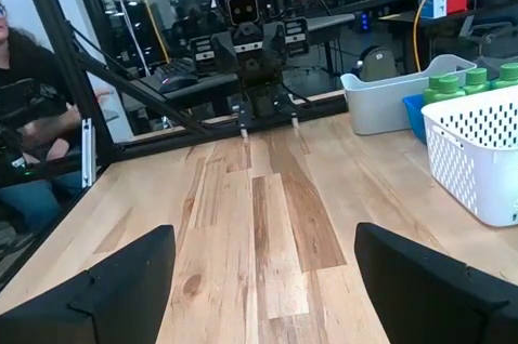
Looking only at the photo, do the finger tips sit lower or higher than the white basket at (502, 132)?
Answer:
lower
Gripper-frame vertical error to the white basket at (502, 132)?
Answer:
down 42 millimetres
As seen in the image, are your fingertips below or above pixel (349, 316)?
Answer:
above
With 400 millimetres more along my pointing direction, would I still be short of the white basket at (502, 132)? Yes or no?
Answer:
no
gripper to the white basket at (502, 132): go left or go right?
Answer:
right
